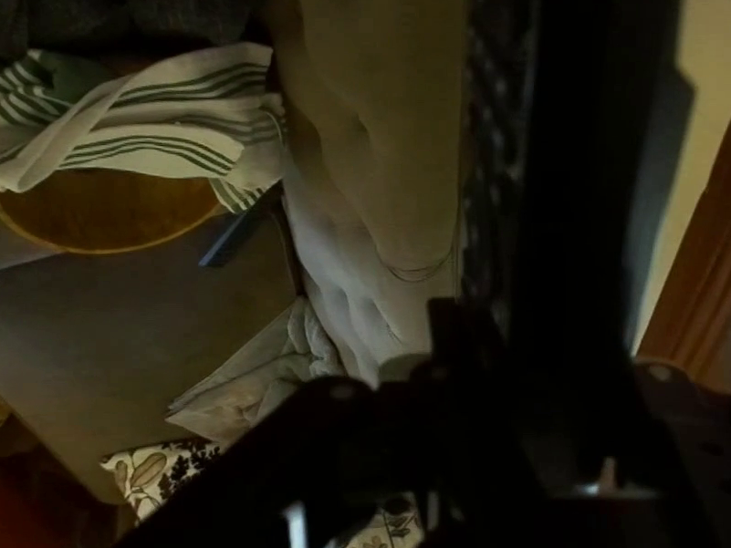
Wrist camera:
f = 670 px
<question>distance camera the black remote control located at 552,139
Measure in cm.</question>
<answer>I'd say 9.4 cm.</answer>
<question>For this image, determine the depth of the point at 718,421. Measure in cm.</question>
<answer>It's roughly 10.3 cm from the lens.</answer>
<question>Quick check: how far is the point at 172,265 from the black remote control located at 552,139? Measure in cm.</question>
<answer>~103.8 cm</answer>
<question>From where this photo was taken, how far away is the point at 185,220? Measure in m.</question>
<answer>Roughly 0.863 m from the viewpoint.</answer>
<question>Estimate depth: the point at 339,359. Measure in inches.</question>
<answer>About 48.7 in.</answer>
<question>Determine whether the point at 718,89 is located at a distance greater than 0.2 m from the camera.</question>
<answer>Yes</answer>
